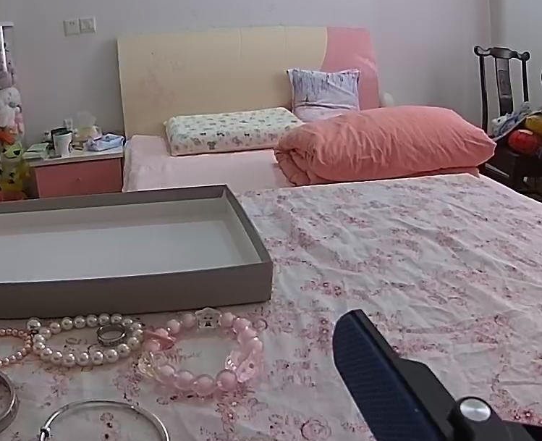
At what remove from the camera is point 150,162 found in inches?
73.45

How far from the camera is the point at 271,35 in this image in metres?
2.320

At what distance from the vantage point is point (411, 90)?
2.751 metres

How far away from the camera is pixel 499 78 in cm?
239.4

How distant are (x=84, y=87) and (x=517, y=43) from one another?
2844 millimetres

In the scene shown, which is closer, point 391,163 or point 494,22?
point 391,163

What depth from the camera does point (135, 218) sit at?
1.624 feet

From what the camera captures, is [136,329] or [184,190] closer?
[136,329]

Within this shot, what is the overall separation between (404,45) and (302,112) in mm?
955

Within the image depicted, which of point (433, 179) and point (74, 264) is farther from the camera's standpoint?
point (433, 179)

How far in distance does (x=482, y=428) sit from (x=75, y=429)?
0.217 metres

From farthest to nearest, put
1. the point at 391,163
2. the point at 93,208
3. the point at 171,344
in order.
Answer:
the point at 391,163 > the point at 93,208 > the point at 171,344

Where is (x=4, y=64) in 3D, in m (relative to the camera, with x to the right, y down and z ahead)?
(-1.300, -0.791, 1.845)

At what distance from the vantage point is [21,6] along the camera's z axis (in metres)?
1.918

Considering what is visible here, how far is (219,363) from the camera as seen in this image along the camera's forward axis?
278 millimetres

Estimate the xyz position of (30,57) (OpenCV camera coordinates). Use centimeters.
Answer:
(-125.7, -88.5, 203.2)

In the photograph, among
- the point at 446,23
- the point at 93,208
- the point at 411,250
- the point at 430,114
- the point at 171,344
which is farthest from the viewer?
the point at 446,23

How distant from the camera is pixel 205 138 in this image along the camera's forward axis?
1.958 metres

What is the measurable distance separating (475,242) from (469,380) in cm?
22.3

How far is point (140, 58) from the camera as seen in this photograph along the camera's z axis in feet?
7.082

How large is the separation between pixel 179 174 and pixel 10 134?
41.03 inches

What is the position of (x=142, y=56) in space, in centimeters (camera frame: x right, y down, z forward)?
(-64.8, -86.0, 215.9)

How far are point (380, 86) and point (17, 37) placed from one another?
2.175m
